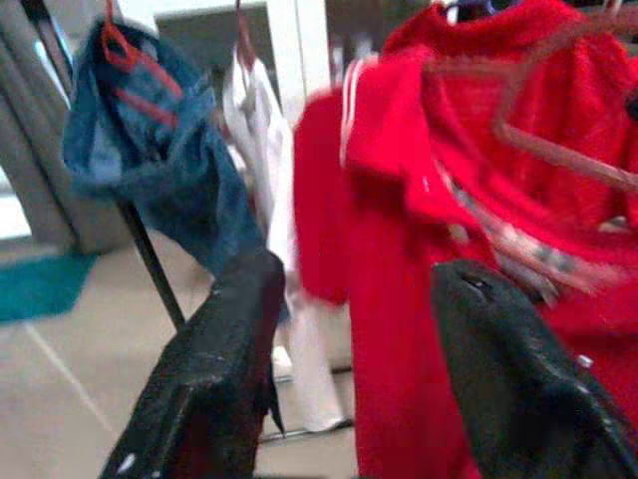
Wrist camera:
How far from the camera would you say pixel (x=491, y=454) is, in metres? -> 0.072m
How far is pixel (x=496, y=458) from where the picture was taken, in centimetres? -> 7.1cm
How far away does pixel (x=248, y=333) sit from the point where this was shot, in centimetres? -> 6.9cm
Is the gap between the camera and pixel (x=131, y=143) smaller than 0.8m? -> Yes
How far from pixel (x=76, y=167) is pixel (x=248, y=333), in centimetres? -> 50.7cm
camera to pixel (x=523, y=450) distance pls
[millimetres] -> 65mm
